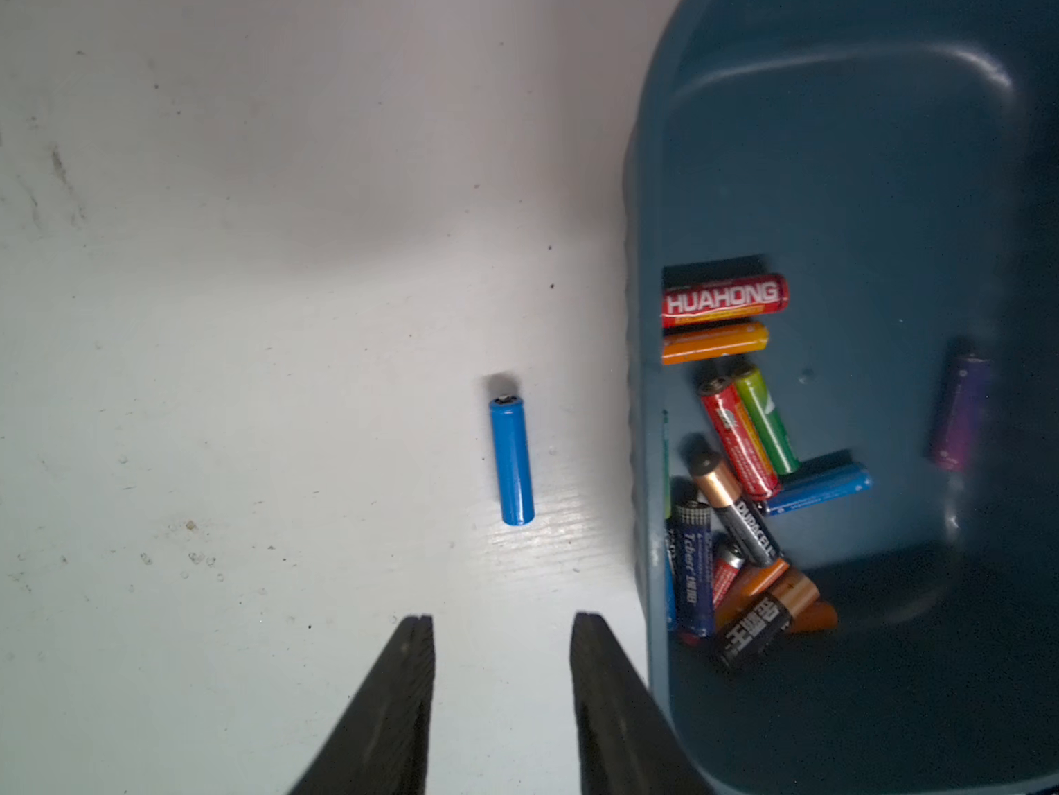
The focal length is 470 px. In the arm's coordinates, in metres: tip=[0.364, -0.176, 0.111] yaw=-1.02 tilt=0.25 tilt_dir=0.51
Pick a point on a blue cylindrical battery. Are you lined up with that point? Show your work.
Blue cylindrical battery: pixel (507, 406)
Where the gripper would land: (506, 458)
Gap right in the image ~ 0.000 m
Gap up in the image ~ 0.020 m
Image right, in the arm's axes = (cos(yaw), sin(yaw)) = (cos(-1.02), sin(-1.02)) = (0.523, -0.852)
Image up, in the arm's axes = (-sin(yaw), cos(yaw)) = (0.852, 0.523)
Move = gap right * image right + gap up * image up = 0.000 * (0.523, -0.852) + 0.020 * (0.852, 0.523) = (0.017, 0.010) m
New position = tip + move = (0.364, -0.176) + (0.017, 0.010) = (0.381, -0.166) m
Distance to move = sqrt(0.017**2 + 0.010**2) = 0.01972 m
Lined up (within 0.02 m)? 0.01972 < 0.02, so yes
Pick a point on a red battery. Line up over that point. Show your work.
Red battery: pixel (728, 415)
Where the gripper would land: (506, 458)
Gap right in the image ~ 0.084 m
Gap up in the image ~ 0.016 m
Image right, in the arm's axes = (cos(yaw), sin(yaw)) = (cos(-1.02), sin(-1.02)) = (0.523, -0.852)
Image up, in the arm's axes = (-sin(yaw), cos(yaw)) = (0.852, 0.523)
Move = gap right * image right + gap up * image up = 0.084 * (0.523, -0.852) + 0.016 * (0.852, 0.523) = (0.058, -0.063) m
New position = tip + move = (0.364, -0.176) + (0.058, -0.063) = (0.422, -0.239) m
Distance to move = sqrt(0.058**2 + (-0.063)**2) = 0.086 m
Lined up before moving (within 0.02 m)? 0.086 >= 0.02, so no
